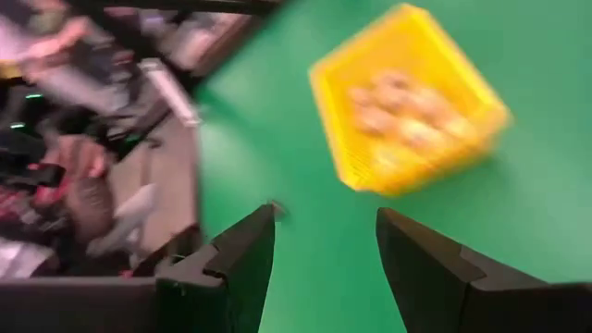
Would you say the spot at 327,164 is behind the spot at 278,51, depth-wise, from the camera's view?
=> No
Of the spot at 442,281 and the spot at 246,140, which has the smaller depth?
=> The spot at 442,281
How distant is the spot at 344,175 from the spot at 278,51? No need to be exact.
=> Roughly 35 cm
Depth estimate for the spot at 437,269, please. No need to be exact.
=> Roughly 7 cm
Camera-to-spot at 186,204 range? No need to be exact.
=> Roughly 46 cm
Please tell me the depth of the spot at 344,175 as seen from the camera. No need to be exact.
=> Roughly 25 cm
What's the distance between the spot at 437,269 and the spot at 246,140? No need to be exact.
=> Roughly 42 cm
